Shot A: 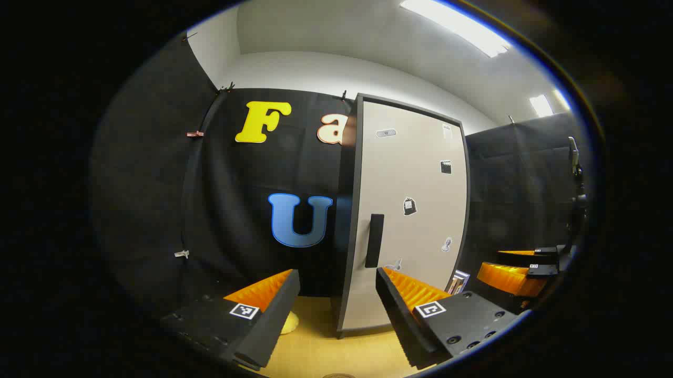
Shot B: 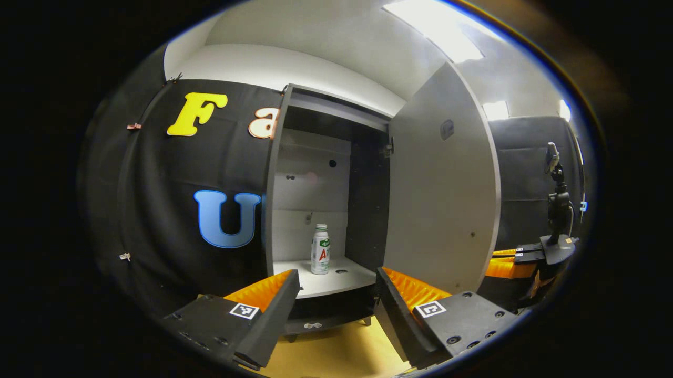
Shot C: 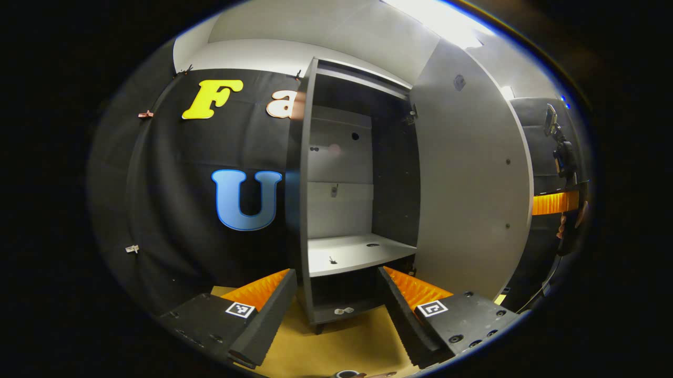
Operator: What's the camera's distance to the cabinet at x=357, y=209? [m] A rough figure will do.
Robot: 0.67
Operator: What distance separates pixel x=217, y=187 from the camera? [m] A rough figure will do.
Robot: 0.58
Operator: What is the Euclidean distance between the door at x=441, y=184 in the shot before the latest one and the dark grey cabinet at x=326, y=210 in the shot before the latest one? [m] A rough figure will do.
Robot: 0.50
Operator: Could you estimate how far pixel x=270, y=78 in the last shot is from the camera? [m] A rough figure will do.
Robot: 0.70
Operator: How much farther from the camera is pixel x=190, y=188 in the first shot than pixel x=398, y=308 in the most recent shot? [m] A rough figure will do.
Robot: 0.52
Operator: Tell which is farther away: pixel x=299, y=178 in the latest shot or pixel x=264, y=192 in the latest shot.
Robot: pixel x=264, y=192 in the latest shot
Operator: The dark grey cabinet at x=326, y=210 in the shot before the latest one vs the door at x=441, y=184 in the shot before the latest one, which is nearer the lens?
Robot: door
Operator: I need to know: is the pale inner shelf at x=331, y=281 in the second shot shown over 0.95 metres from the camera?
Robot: No.
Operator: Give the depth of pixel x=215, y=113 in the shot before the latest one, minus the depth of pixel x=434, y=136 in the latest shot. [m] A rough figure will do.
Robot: 0.21
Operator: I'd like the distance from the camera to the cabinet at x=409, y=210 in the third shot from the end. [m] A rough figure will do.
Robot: 0.38
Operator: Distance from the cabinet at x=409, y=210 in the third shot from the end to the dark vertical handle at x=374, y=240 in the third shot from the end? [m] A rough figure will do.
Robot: 0.12
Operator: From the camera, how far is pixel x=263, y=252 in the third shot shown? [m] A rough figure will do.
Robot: 0.66
